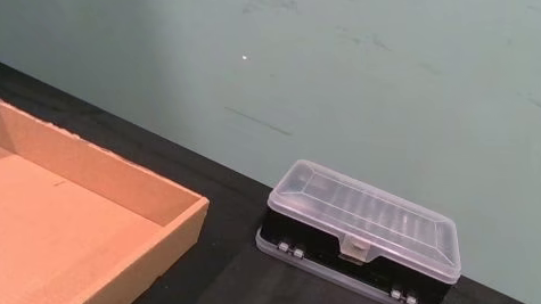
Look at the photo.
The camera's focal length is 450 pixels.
Q1. What's the overall length of the box at column 332, row 224?
A) 45.3 cm B) 15.1 cm C) 26.1 cm D) 8.7 cm
A1. B

Q2. How far into the scene is the box at column 332, row 224, counting from the camera?
A) 33.4 cm B) 15.3 cm
A2. A

